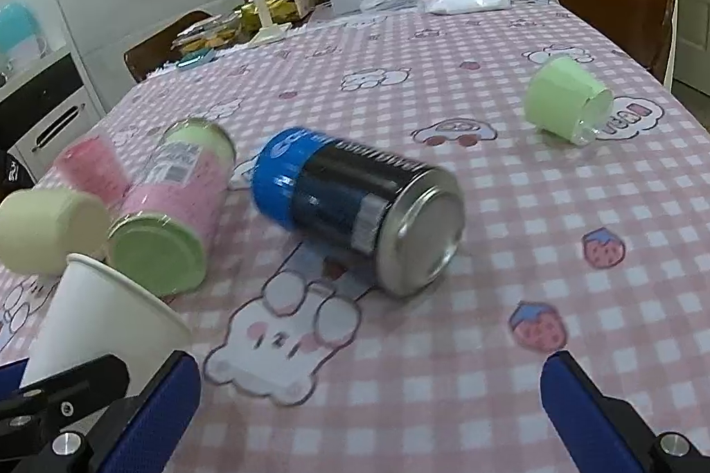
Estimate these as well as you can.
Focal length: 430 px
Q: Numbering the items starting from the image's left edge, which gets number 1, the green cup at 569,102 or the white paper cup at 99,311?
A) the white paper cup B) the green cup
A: A
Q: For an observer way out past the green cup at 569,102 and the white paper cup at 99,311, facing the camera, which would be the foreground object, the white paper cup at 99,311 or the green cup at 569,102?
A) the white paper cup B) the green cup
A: B
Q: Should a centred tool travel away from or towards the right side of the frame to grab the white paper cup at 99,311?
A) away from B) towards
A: A
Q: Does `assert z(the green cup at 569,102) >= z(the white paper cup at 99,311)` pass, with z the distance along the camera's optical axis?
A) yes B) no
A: A
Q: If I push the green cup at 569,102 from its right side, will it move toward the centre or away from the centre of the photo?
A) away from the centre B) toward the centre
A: B
